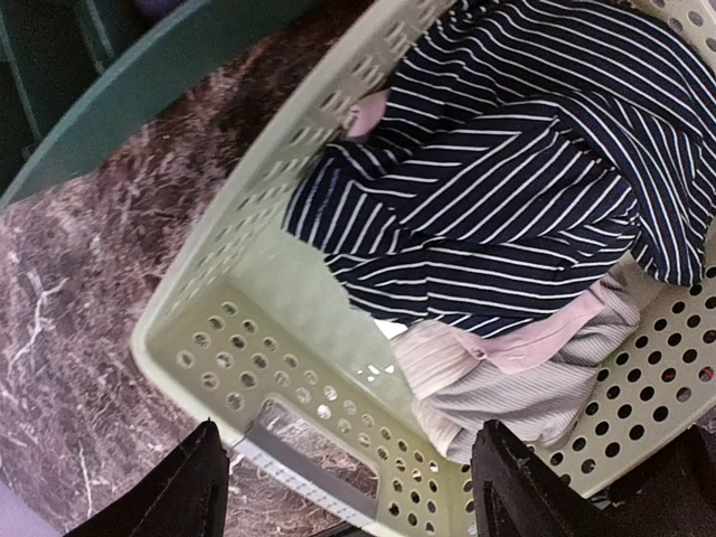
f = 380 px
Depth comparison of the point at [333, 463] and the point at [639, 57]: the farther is the point at [333, 463].
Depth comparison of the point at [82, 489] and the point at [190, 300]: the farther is the point at [82, 489].
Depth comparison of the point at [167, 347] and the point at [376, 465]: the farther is the point at [376, 465].
